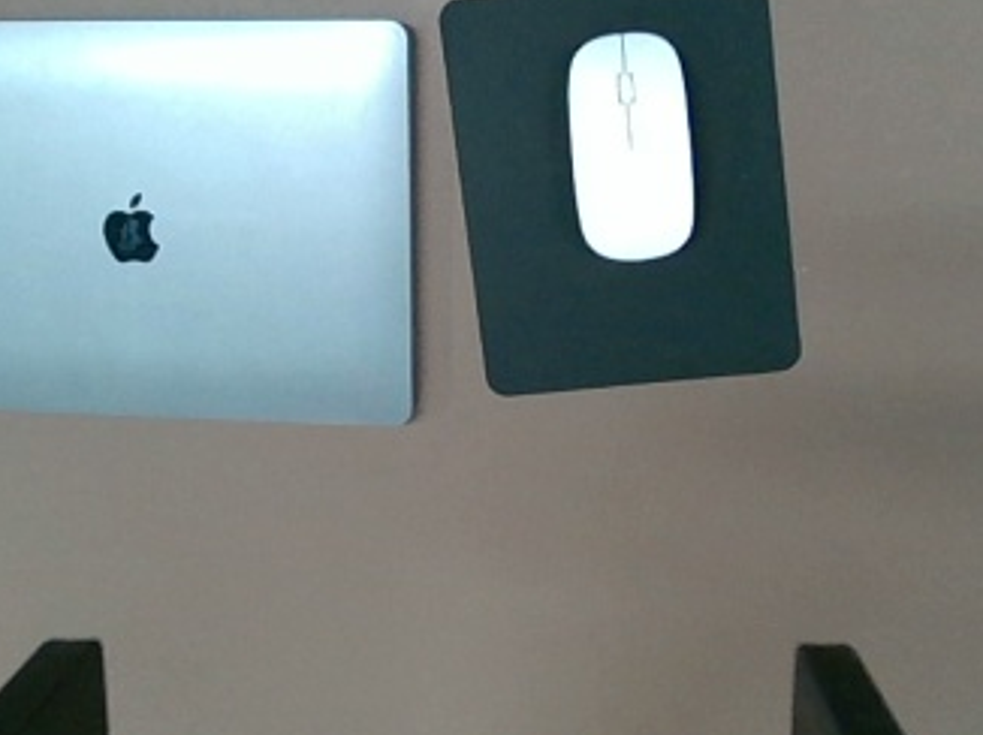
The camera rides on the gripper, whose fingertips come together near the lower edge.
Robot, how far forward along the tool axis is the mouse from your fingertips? 422 mm.
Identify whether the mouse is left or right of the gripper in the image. Right.
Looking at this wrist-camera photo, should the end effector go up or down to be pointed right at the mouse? Up.
